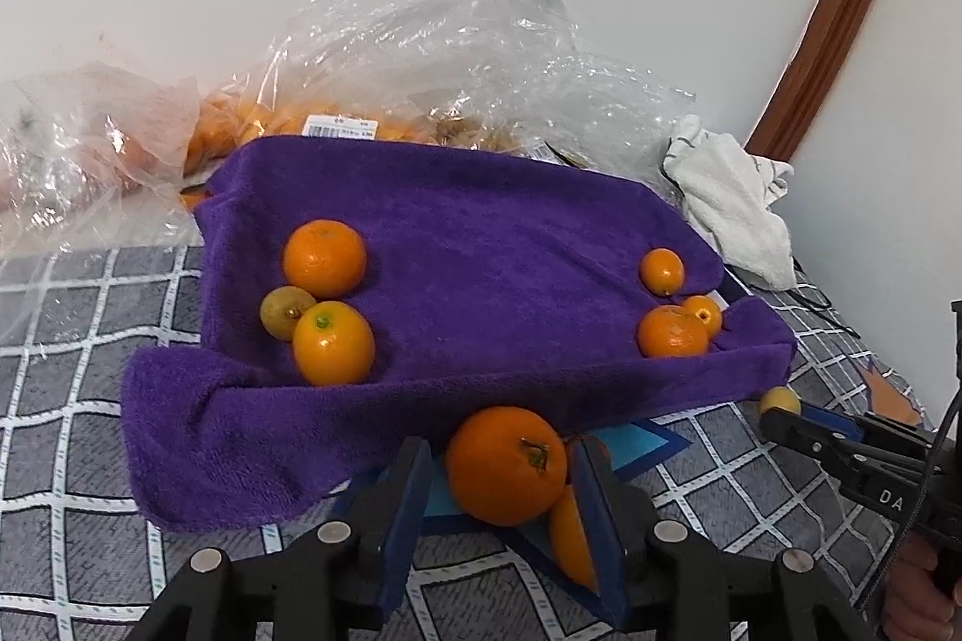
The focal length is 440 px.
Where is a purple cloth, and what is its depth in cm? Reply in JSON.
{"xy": [502, 290], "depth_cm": 24.7}
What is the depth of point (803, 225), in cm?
57.6
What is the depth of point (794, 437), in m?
0.19
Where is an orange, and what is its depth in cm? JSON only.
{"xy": [506, 461], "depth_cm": 13.4}
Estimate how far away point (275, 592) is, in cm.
6.1
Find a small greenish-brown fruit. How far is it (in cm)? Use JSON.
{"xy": [280, 310], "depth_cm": 16.0}
